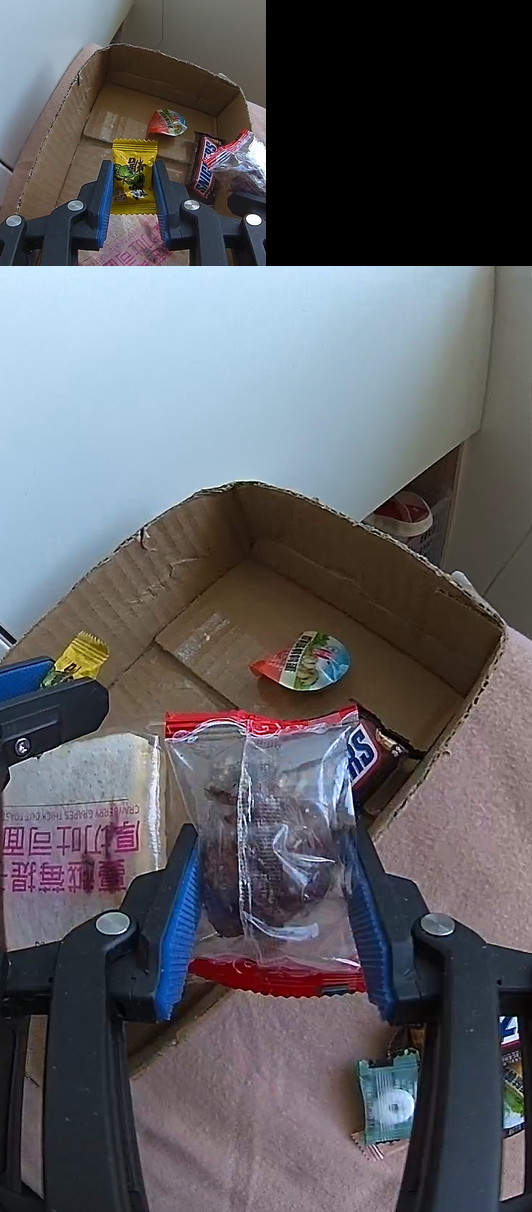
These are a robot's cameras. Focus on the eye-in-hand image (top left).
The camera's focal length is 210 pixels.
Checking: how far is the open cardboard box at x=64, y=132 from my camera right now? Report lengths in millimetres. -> I'd estimate 169 millimetres.
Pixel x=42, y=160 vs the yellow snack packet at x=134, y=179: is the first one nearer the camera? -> No.
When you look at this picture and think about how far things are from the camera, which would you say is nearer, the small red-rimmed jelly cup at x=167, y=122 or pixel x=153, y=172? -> I'd say pixel x=153, y=172.
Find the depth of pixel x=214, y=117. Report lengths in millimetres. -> It's 256 millimetres away.
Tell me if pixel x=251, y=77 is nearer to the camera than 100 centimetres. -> Yes.
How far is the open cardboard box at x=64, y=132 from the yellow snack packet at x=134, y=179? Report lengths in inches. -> Approximately 3.3 inches.
